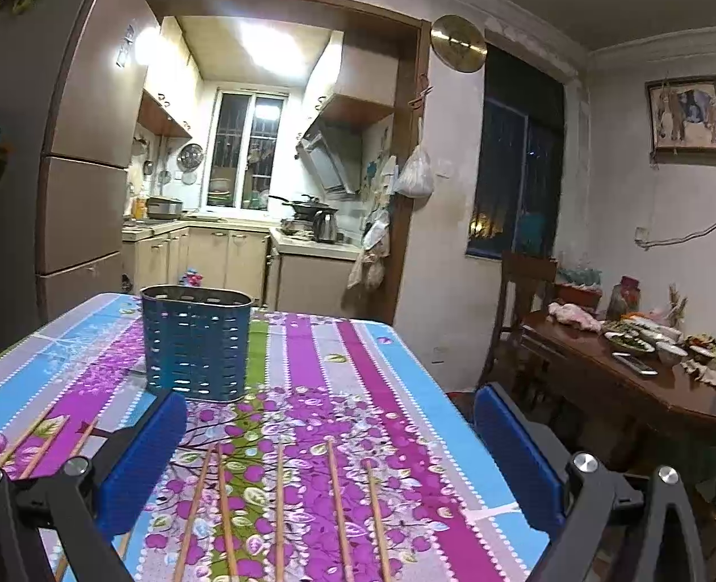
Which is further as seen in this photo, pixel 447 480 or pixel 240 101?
pixel 240 101

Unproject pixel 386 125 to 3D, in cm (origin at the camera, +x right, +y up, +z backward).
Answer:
(19.4, 102.6, -199.6)

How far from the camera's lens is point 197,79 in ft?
8.88

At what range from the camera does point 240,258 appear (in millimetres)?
3134

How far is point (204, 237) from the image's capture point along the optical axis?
9.883ft

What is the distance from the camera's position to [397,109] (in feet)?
5.77

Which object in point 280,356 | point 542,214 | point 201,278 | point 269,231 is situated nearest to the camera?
point 280,356

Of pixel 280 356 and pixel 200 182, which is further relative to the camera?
pixel 200 182

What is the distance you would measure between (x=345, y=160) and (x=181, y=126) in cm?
156.3

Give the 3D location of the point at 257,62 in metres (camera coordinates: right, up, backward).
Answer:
(-0.873, 2.097, -2.583)

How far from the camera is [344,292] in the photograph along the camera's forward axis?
77.45 inches

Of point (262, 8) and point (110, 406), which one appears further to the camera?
point (262, 8)

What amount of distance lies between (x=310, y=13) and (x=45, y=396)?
1950 mm

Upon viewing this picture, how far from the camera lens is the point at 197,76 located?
266.1cm

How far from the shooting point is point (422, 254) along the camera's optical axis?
173.3 cm

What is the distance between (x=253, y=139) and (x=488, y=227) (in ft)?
8.97

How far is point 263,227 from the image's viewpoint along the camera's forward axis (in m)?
3.10

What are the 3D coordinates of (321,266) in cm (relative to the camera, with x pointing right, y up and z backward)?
(-20.0, 13.6, -189.2)

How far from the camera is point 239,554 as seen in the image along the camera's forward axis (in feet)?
0.71

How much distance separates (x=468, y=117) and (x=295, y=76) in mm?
2115

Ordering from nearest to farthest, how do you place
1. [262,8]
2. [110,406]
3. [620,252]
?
[110,406]
[262,8]
[620,252]

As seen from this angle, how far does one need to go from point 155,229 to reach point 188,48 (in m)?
1.69

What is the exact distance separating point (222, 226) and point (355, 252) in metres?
1.67
